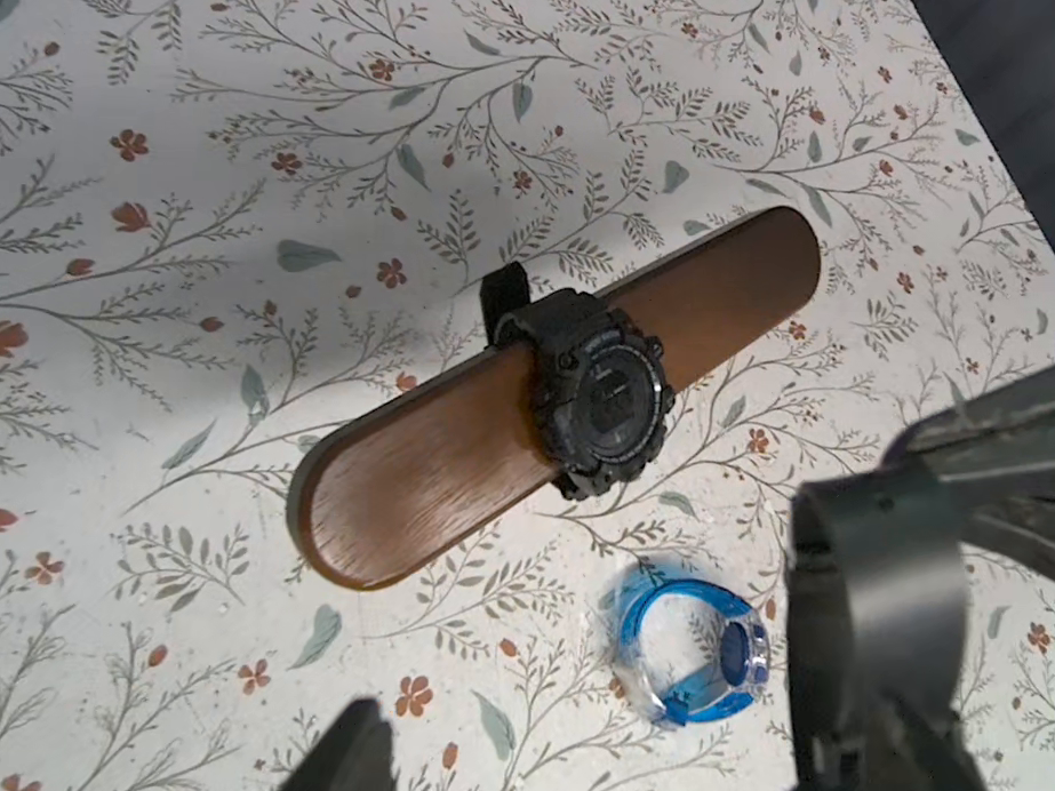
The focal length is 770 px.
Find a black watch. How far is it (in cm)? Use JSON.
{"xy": [601, 401], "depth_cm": 25.9}
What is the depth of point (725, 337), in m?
0.32
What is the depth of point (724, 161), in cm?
57.5
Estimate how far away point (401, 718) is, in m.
0.34
